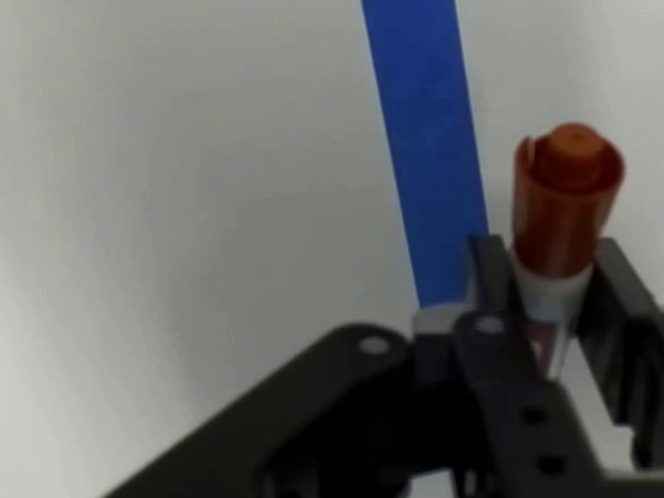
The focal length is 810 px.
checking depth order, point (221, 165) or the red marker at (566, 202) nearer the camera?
the red marker at (566, 202)

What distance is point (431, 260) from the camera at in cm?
22.9 centimeters

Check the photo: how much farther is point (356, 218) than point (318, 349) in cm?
10.7 centimeters

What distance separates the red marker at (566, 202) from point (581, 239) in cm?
1.1 centimeters

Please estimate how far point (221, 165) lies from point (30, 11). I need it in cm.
6.4 centimeters

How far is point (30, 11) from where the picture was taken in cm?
22.0 centimeters

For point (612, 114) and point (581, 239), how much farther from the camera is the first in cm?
5.8 centimeters

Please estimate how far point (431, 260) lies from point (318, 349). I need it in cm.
11.3 centimeters

